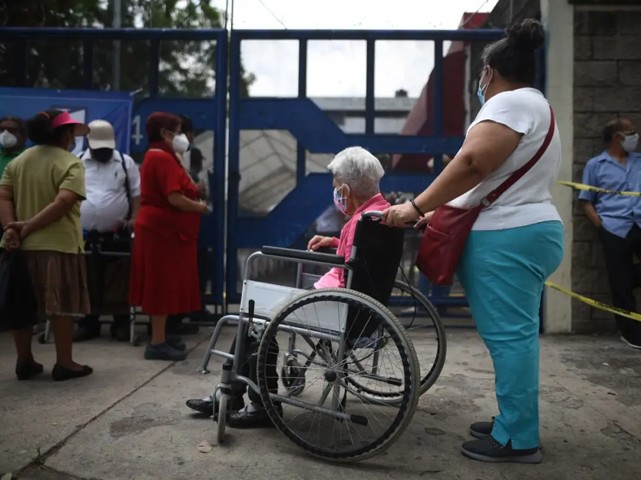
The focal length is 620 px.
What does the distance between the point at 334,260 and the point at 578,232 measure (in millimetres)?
3088

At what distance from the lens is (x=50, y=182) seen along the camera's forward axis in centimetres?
355

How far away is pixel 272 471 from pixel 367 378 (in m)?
0.68

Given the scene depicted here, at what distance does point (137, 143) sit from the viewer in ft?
17.0

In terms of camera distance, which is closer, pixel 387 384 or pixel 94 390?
pixel 387 384

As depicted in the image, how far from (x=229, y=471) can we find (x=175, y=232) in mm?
2064

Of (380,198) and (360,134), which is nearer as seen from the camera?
(380,198)

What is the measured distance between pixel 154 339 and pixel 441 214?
241cm

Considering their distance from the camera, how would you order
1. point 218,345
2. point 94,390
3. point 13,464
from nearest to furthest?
point 13,464 < point 94,390 < point 218,345

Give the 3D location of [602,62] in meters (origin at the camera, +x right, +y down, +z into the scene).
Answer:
(2.19, -1.38, 4.79)

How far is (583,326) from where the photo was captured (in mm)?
4849

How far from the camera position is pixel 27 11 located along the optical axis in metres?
6.20

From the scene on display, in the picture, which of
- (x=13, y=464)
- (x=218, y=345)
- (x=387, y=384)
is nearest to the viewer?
(x=13, y=464)

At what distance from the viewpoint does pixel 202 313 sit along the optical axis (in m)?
5.26

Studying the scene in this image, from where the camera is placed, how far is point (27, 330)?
357 centimetres

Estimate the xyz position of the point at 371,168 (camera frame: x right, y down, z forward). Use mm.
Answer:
(225, -316, 2738)

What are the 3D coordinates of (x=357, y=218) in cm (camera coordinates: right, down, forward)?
(16, -9, 267)

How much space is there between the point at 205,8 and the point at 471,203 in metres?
4.63

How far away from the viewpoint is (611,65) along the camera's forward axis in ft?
15.7

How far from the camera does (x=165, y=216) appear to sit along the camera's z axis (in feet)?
13.2

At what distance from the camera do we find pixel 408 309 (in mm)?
4822

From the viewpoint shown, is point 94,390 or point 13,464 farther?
point 94,390

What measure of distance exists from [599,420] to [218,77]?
3.79 meters
